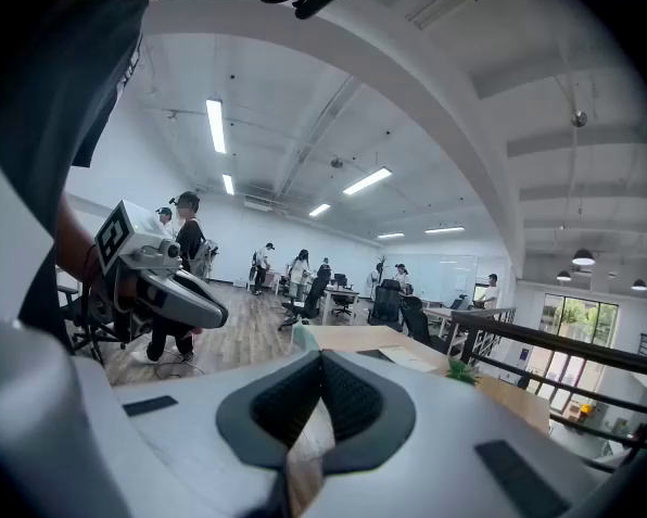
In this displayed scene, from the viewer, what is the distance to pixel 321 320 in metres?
3.509

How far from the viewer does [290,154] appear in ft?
10.613

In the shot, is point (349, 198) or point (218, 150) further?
point (349, 198)

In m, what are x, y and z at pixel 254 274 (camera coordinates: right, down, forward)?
(-2.032, 0.436, 4.583)

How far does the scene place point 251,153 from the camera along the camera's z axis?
3424 mm

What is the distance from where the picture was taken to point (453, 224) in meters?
4.973

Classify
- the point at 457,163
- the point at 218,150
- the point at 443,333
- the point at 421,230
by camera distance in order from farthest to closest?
the point at 421,230
the point at 443,333
the point at 218,150
the point at 457,163

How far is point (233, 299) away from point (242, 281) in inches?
61.30

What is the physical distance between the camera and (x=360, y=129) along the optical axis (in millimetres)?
2620

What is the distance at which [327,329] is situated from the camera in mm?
1015

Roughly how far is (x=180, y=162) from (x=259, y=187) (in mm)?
2555

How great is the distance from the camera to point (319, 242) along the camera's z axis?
6214 millimetres

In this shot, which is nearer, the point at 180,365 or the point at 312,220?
the point at 180,365

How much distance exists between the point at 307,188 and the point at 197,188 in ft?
12.788

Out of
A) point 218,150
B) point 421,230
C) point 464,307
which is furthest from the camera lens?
point 421,230

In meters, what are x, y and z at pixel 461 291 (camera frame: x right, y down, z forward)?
(4.586, 1.008, 4.442)

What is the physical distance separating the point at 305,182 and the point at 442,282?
5.711 m

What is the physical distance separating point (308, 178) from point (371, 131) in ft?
7.687

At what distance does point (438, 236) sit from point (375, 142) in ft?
14.712

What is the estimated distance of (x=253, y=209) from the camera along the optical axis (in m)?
5.492

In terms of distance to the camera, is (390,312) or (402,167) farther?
(402,167)

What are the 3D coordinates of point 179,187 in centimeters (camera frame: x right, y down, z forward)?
(-405.5, -211.2, 356.2)

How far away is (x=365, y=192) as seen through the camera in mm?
5008
